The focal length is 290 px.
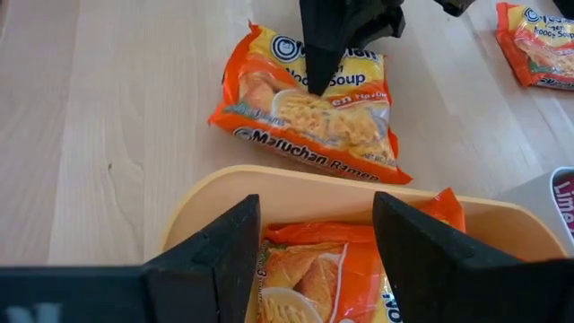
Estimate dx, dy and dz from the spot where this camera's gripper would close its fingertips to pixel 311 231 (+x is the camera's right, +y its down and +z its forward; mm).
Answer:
(3, 19, 49)

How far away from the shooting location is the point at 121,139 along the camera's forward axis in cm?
19.2

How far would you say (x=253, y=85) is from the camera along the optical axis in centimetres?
19.9

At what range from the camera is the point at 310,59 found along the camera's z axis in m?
0.218

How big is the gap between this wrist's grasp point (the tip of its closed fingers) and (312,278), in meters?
0.055

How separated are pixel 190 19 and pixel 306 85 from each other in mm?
120

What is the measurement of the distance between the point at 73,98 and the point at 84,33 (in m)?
0.058

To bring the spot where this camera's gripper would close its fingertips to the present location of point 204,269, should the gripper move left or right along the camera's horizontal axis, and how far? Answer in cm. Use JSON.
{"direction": "left", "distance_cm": 2.7}

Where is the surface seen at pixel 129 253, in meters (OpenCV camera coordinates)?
(-0.090, 0.053, 0.167)

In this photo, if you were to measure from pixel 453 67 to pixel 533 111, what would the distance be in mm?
108

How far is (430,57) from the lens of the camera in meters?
0.320

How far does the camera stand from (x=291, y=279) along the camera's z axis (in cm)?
14.9

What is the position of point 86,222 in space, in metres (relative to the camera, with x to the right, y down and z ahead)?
(-0.115, 0.035, 0.168)

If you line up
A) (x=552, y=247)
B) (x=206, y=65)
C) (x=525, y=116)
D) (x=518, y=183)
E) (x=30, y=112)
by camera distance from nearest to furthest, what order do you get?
(x=552, y=247) < (x=30, y=112) < (x=206, y=65) < (x=518, y=183) < (x=525, y=116)

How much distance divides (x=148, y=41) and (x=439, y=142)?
26.4 centimetres

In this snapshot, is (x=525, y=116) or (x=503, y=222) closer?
(x=503, y=222)

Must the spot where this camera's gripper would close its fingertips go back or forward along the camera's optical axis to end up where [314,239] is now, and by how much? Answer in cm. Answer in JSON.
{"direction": "forward", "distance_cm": 4.7}

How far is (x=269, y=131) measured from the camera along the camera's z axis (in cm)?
19.1

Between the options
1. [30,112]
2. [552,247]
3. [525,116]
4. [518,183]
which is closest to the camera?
[552,247]

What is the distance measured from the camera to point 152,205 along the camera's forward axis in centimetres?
18.1

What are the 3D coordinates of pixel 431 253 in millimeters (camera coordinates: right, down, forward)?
(35, 22, 71)

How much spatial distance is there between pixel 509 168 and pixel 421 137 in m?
0.100

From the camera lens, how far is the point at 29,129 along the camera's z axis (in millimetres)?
180

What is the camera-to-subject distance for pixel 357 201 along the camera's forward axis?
14.7 cm

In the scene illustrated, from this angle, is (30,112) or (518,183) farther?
(518,183)

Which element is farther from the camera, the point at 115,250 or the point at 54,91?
the point at 54,91

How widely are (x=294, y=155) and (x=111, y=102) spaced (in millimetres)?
131
